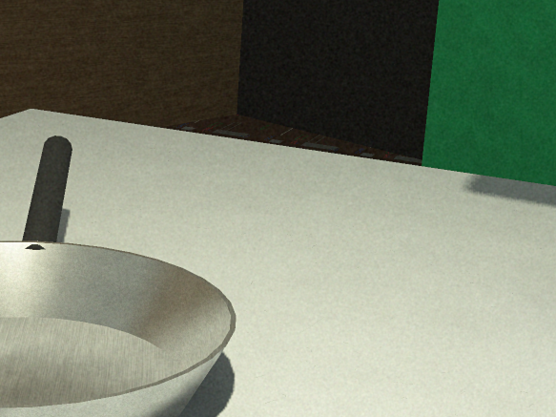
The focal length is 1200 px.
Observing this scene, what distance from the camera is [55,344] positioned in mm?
715

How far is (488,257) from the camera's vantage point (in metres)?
0.95

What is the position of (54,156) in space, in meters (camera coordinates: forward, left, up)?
(0.882, 0.163, 0.038)

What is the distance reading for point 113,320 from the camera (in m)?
0.75

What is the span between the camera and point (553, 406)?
68.5 centimetres

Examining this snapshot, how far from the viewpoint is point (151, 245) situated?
3.010ft

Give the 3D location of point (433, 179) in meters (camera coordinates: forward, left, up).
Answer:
(1.171, -0.152, 0.028)

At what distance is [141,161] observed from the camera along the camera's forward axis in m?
1.16

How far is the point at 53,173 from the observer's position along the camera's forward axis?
85.8 cm

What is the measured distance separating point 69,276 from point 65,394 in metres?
0.12

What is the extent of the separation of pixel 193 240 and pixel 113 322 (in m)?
0.20

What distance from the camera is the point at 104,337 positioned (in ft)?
2.40

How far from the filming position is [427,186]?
114.5 centimetres

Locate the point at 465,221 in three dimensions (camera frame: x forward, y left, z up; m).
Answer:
(1.038, -0.163, -0.012)
